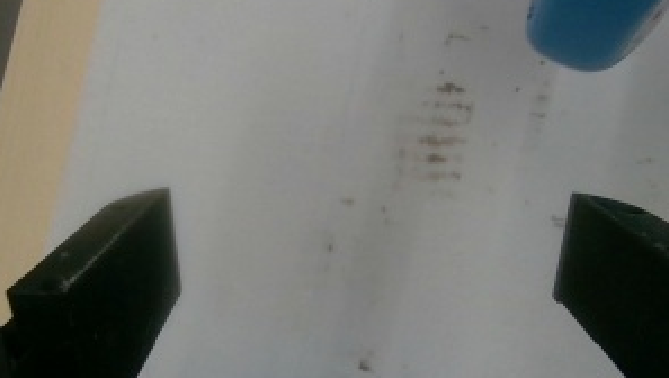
1. Distance between the point at column 323, row 320 and the point at column 377, row 39 please
[mm] Tell me briefly.
Estimated: 186 millimetres.
2. Is the point at column 104, row 293 or is the point at column 377, row 39 the farther one from the camera? Answer in a sentence.
The more distant is the point at column 377, row 39.
3. Is the point at column 73, row 223 in excess of 700 millimetres from the lens?
Nope
4. Based on this photo, what's the distance between the point at column 649, row 111 and the point at column 32, row 232 in mm? Tell me briefly.
Estimated: 438 millimetres.
5. Compare the depth of the point at column 251, row 196 and the point at column 32, row 232; which is closer to the camera? Answer in a sentence.
I'd say the point at column 251, row 196.
6. How much distance separates the camera from the point at column 323, row 320 in mm? Tell me briefly.
Somewhere near 307 millimetres.
7. How far does the camera sit from the point at column 649, row 111 in mm? Tell me briefly.
289 millimetres or so.
